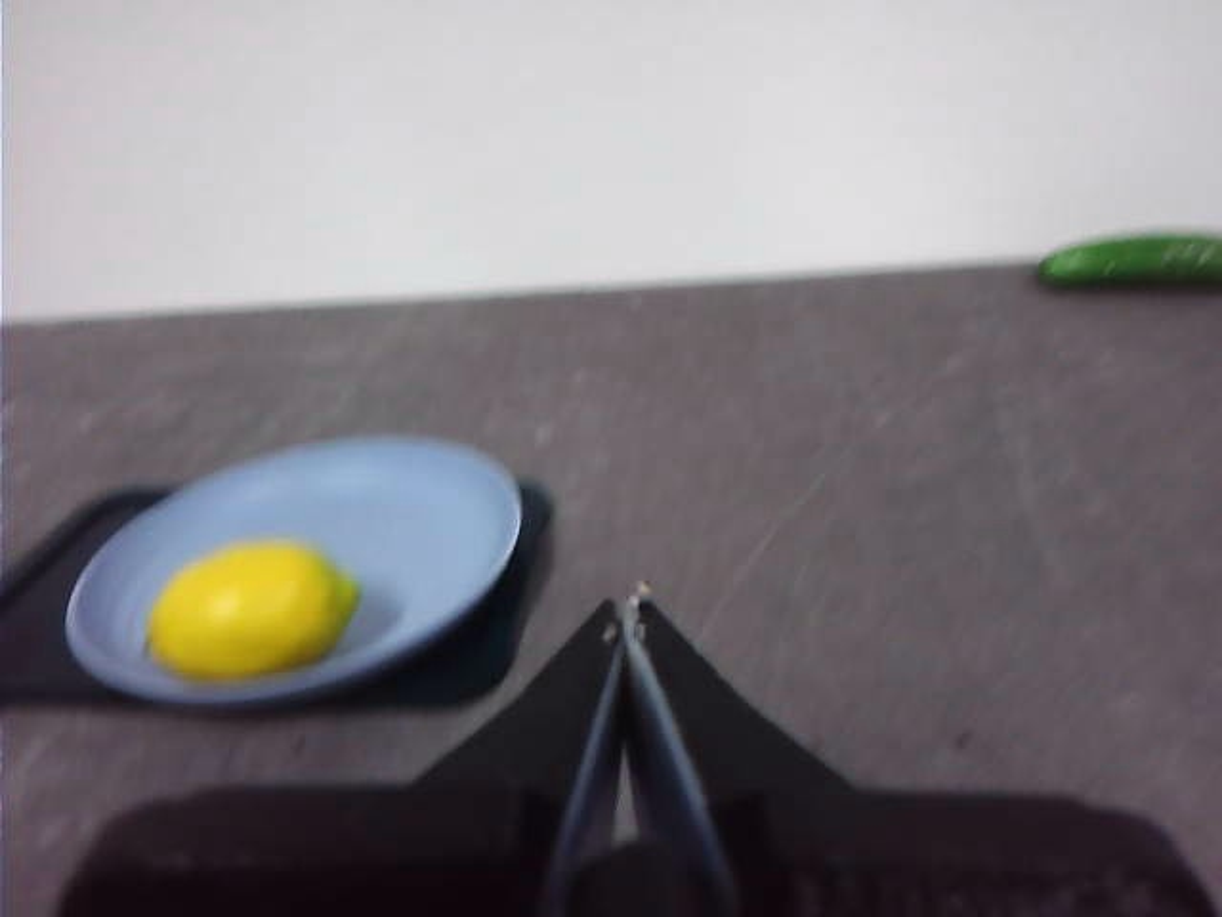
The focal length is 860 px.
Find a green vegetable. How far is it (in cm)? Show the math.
Position in the image: (1131, 260)
Edge pixels: (1129, 235), (1129, 287)
Size in pixels = 287 − 235 = 52 px
True size ≈ 4.4 cm
Depth = focal length × true size / size in pixels = 860 × 4.4 / 52 = 72.8 cm
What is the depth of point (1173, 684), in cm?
34.0
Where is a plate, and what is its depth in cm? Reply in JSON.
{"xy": [411, 518], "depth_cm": 45.9}
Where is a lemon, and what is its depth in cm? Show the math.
Position in the image: (249, 606)
Edge pixels: (239, 543), (261, 677)
Size in pixels = √((261 − 239)² + (677 − 543)²) = 136 px
True size ≈ 5.7 cm
Depth = focal length × true size / size in pixels = 860 × 5.7 / 136 = 36.0 cm
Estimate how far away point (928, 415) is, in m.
0.546
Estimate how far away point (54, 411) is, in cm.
64.3
